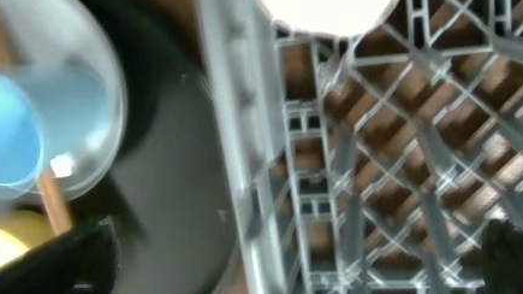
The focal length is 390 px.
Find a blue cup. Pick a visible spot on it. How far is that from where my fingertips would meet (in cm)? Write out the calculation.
Where the fingertips would meet: pixel (296, 237), depth ≈ 9.5 cm
Blue cup: pixel (18, 117), depth ≈ 24.2 cm
Forward = object depth − fingertip depth = 24.2 − 9.5 = 14.7 cm
Right of the fingertips ≈ -17.4 cm
Down from the fingertips ≈ -2.0 cm
Total distance = √(forward² + right² + down²) = √(14.7² + (-17.4)² + (-2.0)²) = 22.9 cm
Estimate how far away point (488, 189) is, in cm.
27.8
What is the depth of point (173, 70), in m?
0.31
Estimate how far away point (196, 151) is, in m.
0.32
